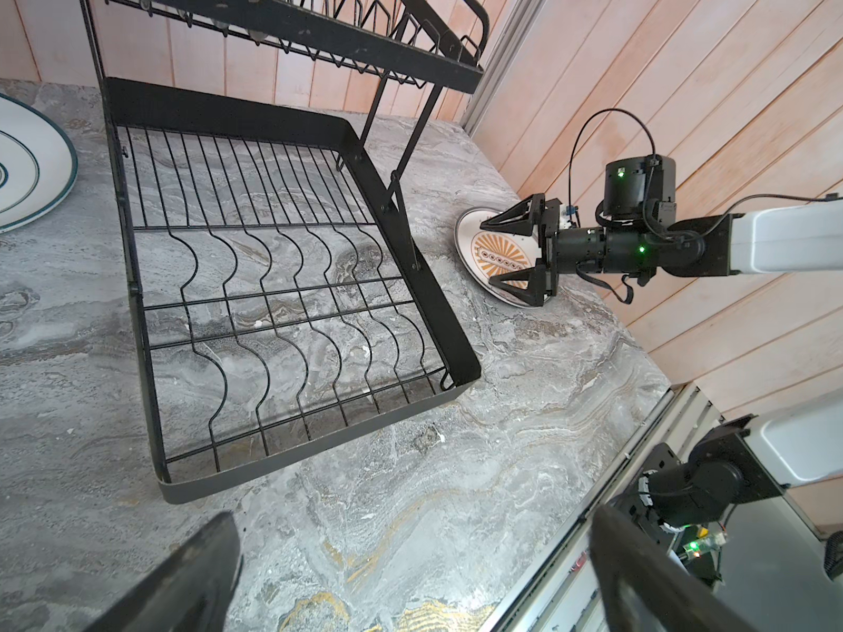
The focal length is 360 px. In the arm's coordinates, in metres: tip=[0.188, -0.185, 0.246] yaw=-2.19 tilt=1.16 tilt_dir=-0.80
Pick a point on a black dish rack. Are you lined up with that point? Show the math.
Black dish rack: at (302, 341)
Spot straight below the gripper: (287, 591)
Offset right in the image ≈ -0.027 m (as if seen from straight overhead; perspective puts the point's pixel right of the landing spot)
Offset up in the image ≈ 0.204 m
Image right, in the arm's axes = (cos(yaw), sin(yaw)) = (cos(-2.19), sin(-2.19)) = (-0.580, -0.814)
Image up, in the arm's axes = (-sin(yaw), cos(yaw)) = (0.814, -0.580)
Move = offset right * image right + offset up * image up = -0.027 * (-0.580, -0.814) + 0.204 * (0.814, -0.580) = (0.182, -0.096) m
Target = tip + move = (0.188, -0.185) + (0.182, -0.096) = (0.370, -0.281) m
Distance to move = sqrt(0.182^2 + (-0.096)^2) = 0.206 m
Lined up (within 0.02 m)? 0.206 >= 0.02, so no
